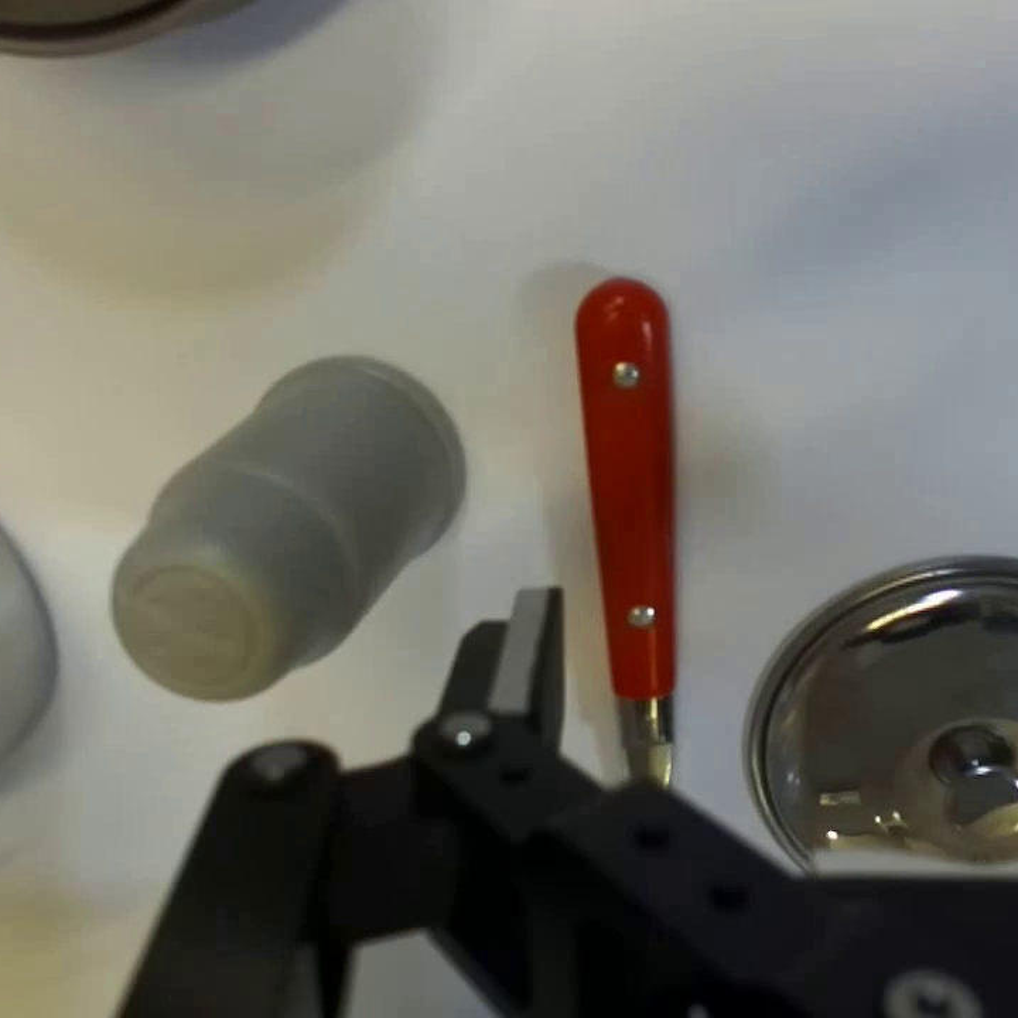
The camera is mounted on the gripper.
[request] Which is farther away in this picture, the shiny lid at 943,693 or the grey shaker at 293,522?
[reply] shiny lid
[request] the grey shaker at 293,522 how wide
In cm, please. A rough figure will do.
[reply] 4
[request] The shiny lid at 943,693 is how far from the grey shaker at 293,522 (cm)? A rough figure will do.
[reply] 13
